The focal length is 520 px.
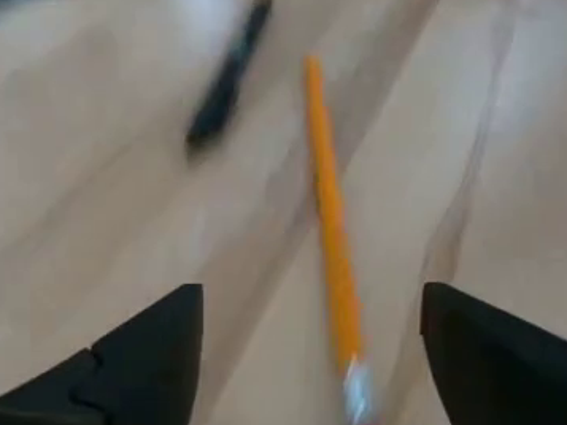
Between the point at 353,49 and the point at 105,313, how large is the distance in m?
0.188

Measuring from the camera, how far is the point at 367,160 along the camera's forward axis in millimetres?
202

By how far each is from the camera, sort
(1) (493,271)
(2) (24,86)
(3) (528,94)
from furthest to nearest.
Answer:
(3) (528,94) → (2) (24,86) → (1) (493,271)

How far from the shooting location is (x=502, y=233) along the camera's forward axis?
0.604 ft

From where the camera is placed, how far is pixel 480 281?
16.7 centimetres

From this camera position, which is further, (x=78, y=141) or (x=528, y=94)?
(x=528, y=94)

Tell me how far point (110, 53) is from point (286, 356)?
0.167 meters

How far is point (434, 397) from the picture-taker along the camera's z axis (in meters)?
0.136

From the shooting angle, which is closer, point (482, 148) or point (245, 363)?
point (245, 363)

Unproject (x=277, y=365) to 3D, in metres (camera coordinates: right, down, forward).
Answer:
(-0.002, 0.041, 0.136)

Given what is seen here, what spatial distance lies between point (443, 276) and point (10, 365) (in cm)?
12.8

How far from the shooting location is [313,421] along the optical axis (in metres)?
0.127

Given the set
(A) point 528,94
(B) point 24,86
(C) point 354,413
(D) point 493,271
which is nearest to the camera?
(C) point 354,413

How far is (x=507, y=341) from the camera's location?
78 mm

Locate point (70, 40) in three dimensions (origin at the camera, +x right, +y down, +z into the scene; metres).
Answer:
(-0.100, -0.081, 0.236)

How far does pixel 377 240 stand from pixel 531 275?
0.052 metres

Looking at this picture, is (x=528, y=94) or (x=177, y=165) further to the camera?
(x=528, y=94)

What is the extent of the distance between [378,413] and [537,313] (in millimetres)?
65

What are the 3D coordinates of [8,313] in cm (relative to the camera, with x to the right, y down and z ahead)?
(-7.4, 2.7, 13.4)

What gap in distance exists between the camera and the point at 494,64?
0.908 feet

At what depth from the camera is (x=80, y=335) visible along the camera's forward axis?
0.133 m

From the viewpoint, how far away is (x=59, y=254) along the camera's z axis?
150mm
